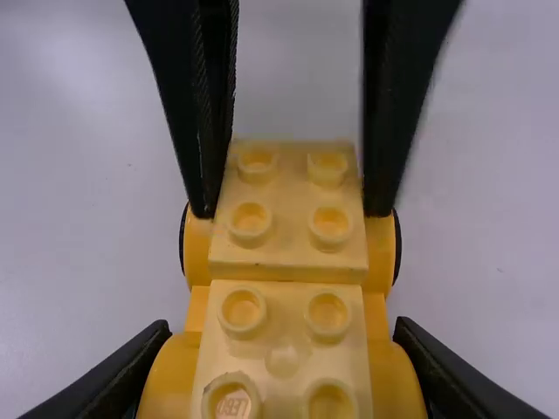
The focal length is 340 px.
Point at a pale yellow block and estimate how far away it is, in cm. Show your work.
Pixel: (272, 344)
Edge pixels: (200, 349), (367, 349)
Span in pixels = 367 - 200 = 167 px
Actual span: about 3.1 cm
Distance = focal length * actual span / span in pixels = 340 * 3.1 / 167 = 6.3 cm
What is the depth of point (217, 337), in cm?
6.5
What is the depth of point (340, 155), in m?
0.079
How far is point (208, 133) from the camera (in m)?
0.070
